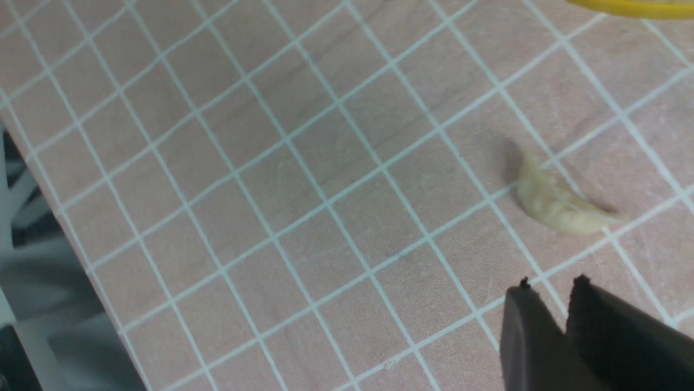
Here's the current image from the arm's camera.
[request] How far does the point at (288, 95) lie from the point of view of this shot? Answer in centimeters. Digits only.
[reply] 30.6
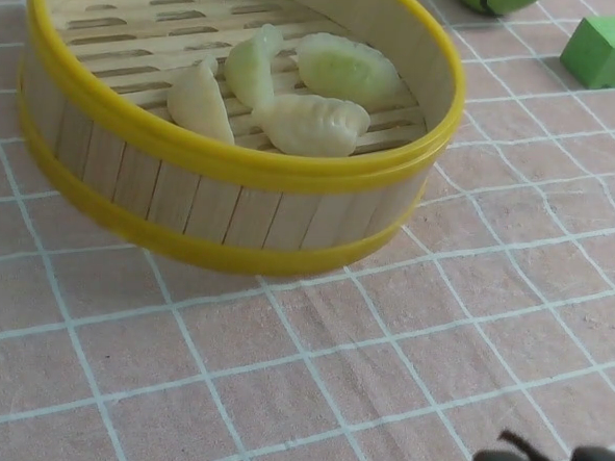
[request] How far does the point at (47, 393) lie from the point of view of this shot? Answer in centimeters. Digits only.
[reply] 35.9
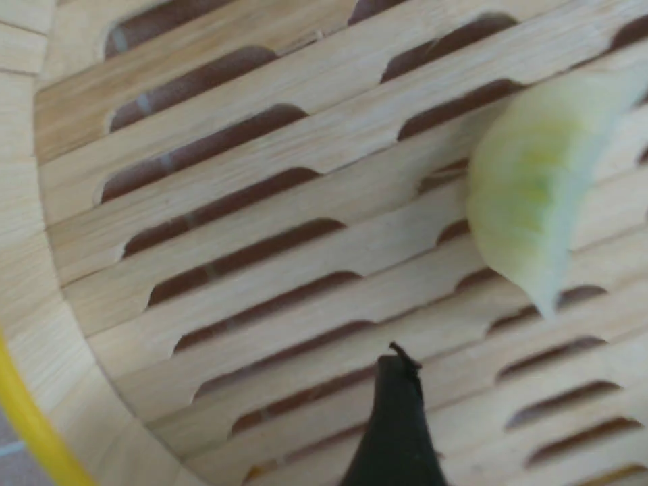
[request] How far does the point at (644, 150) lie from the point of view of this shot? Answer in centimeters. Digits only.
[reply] 16.3
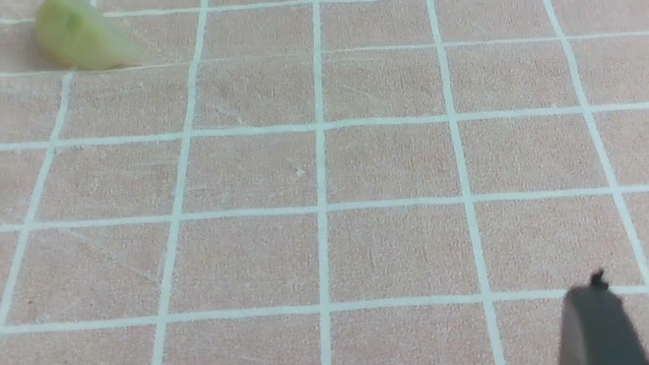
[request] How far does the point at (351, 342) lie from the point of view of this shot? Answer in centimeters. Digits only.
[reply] 25.8
